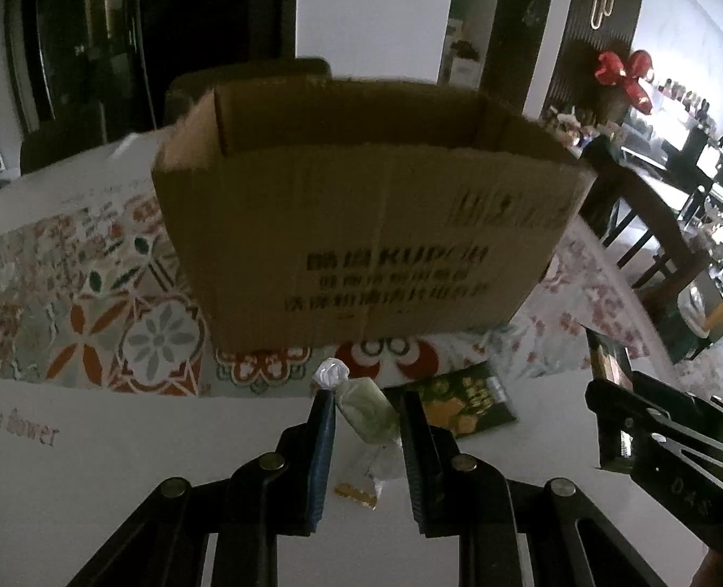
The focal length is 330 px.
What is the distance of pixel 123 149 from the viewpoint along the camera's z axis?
493 millimetres

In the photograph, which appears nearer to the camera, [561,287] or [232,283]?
[232,283]

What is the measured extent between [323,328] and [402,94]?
0.628ft

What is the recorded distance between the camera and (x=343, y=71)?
1120mm

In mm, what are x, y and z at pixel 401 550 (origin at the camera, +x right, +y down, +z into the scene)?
(23, 146, 145)

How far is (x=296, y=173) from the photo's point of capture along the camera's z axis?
12.4 centimetres

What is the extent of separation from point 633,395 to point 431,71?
143.4cm

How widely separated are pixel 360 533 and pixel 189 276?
6.71 inches

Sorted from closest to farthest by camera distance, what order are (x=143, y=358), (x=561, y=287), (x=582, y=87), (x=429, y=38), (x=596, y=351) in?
1. (x=596, y=351)
2. (x=143, y=358)
3. (x=561, y=287)
4. (x=429, y=38)
5. (x=582, y=87)

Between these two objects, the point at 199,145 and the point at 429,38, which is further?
the point at 429,38

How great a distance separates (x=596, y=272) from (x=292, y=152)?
366 millimetres

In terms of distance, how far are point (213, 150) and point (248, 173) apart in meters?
0.120

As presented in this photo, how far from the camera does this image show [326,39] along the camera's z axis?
1002 mm

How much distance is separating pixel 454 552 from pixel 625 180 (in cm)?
65.8

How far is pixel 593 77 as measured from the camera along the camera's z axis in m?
1.601

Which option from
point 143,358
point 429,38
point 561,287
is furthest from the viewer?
point 429,38

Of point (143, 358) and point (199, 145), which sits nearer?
point (199, 145)

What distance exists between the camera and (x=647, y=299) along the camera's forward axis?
35.3cm

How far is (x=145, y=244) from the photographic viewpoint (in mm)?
301

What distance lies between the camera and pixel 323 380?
0.125 metres

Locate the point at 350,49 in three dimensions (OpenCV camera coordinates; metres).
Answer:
(-0.049, -0.972, 1.045)

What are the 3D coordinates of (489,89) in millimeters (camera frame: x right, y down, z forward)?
(1234, -2027, 2619)

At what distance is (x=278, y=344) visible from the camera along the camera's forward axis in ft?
0.722
